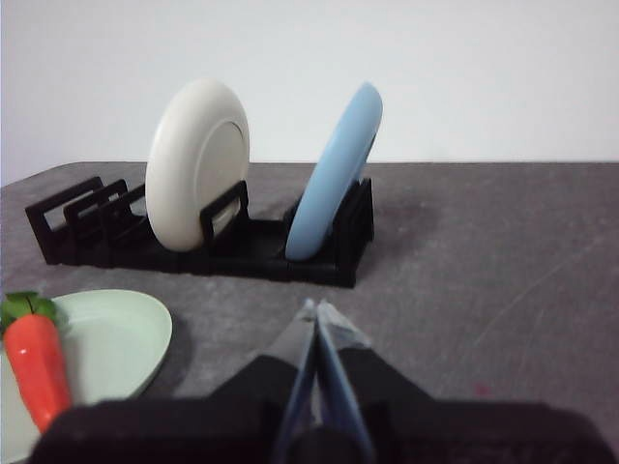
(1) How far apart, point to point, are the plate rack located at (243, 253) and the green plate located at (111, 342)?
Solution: Close to 17.2 cm.
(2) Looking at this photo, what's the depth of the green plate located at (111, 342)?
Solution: 39.2 cm.
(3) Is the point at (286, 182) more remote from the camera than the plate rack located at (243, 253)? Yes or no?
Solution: Yes.
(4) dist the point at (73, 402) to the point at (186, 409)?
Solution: Just about 33.9 cm.
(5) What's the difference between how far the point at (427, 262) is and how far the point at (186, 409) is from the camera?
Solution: 41.2 cm behind.
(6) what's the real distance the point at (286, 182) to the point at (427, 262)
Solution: Close to 34.6 cm.
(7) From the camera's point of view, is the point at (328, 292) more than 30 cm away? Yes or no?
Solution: Yes.
